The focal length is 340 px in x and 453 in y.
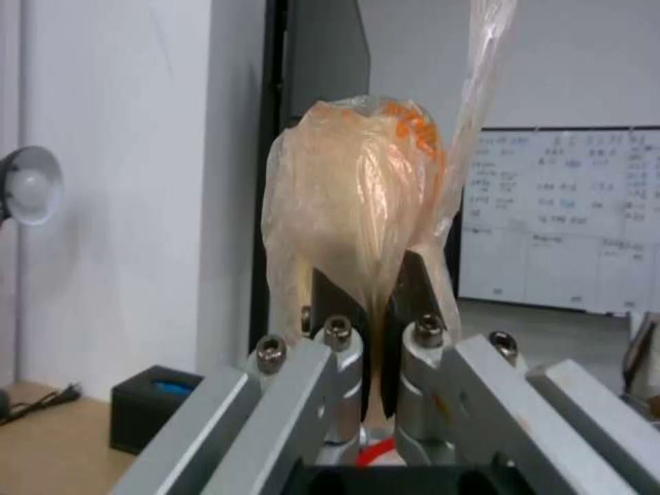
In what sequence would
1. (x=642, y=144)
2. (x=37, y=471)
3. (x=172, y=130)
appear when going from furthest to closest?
(x=642, y=144) > (x=172, y=130) > (x=37, y=471)

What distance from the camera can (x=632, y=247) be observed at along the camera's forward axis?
2.268m

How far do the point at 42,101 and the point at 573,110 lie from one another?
295.4 cm

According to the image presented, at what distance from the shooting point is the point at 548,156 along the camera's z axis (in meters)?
2.364

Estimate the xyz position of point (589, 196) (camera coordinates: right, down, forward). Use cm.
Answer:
(180.4, -28.0, 231.1)

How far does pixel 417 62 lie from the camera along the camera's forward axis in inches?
103.50

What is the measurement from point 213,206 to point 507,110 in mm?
2450

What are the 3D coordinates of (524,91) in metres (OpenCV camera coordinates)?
(1.437, -0.879, 2.465)

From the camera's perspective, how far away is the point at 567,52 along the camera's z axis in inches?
93.92

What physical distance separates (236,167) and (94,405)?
55.4 centimetres

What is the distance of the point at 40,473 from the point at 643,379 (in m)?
2.048

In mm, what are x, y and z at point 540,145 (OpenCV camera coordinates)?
(1501, -559, 2373)

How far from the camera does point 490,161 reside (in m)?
2.457

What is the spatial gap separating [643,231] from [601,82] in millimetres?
819

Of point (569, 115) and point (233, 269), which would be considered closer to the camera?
point (233, 269)

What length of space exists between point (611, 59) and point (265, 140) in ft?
8.915

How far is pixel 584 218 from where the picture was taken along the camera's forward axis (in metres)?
2.323

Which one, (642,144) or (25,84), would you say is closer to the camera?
(25,84)

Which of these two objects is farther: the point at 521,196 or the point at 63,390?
the point at 521,196

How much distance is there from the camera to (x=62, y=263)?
0.853 metres

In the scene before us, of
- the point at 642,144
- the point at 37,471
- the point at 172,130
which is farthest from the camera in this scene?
the point at 642,144

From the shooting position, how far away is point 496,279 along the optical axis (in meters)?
2.461

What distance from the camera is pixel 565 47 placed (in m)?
2.389
